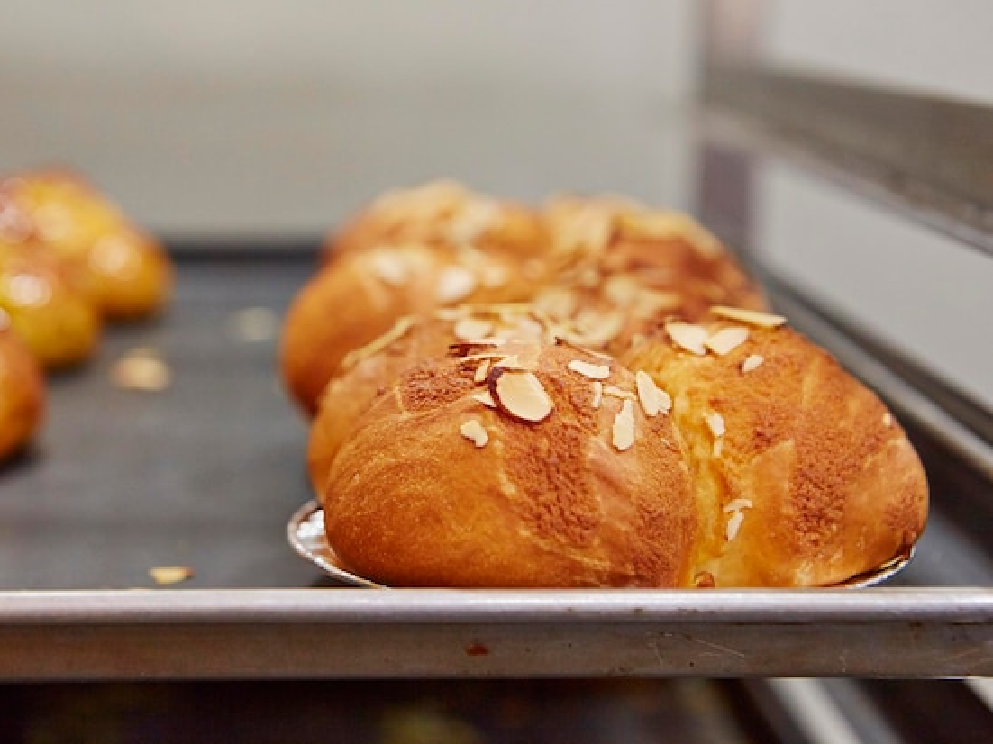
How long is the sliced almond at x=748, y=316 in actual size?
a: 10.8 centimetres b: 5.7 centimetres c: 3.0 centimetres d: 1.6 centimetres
d
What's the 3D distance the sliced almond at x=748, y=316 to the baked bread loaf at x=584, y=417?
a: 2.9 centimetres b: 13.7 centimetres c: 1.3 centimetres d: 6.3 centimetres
d
